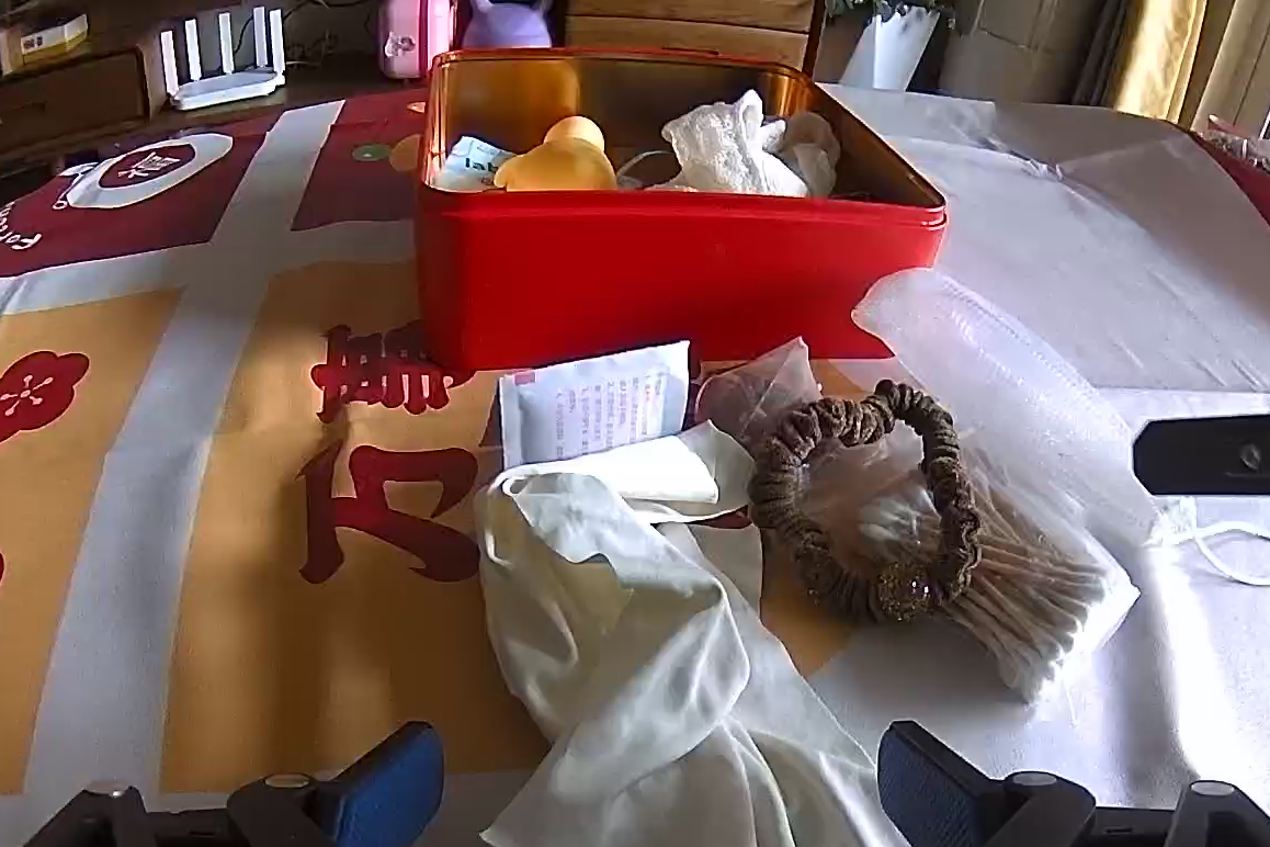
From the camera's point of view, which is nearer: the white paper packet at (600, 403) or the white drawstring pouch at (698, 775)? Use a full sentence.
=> Between the white paper packet at (600, 403) and the white drawstring pouch at (698, 775), the one more in the foreground is the white drawstring pouch.
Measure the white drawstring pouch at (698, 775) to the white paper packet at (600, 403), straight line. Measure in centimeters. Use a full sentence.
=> A string stretched from the white drawstring pouch at (698, 775) to the white paper packet at (600, 403) would measure 9.1 cm.
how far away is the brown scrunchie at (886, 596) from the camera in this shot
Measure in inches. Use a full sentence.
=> The brown scrunchie at (886, 596) has a depth from the camera of 7.8 in.
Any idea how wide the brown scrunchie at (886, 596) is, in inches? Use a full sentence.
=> The width across the brown scrunchie at (886, 596) works out to 2.0 in.
